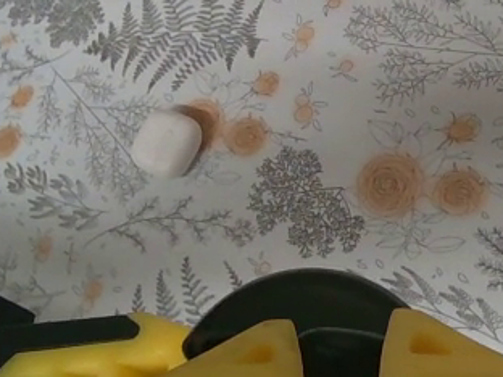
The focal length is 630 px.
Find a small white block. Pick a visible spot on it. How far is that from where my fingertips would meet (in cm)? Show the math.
Where the fingertips would meet: at (336, 352), depth ~ 9.3 cm
Small white block: at (168, 140), depth ~ 42.0 cm
Forward = object depth - fingertip depth = 42.0 - 9.3 = 32.7 cm
Right of the fingertips ~ -10.8 cm
Down from the fingertips ~ -1.6 cm
Total distance = sqrt(forward**2 + right**2 + down**2) = sqrt(32.7**2 + (-10.8)**2 + (-1.6)**2) = 34.5 cm
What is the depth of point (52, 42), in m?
0.53
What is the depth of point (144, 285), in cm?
40.8
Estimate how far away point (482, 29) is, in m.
0.40
